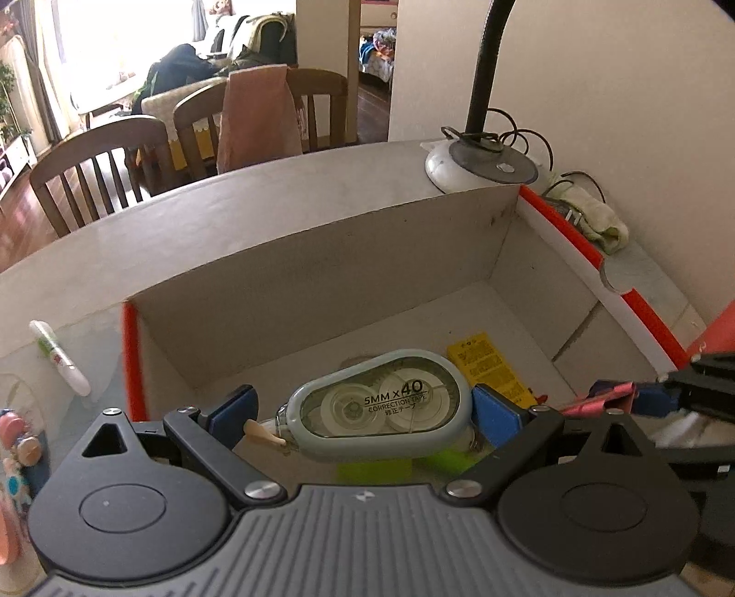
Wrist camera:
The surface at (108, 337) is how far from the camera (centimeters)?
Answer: Approximately 25.4 centimeters
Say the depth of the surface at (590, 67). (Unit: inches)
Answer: Approximately 13.9 inches
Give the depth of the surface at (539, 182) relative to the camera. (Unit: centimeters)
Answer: Approximately 38.3 centimeters
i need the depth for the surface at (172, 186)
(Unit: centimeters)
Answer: Approximately 69.5 centimeters
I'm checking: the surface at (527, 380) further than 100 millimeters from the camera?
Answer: Yes
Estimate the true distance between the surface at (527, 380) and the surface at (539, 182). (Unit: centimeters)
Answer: Approximately 27.6 centimeters
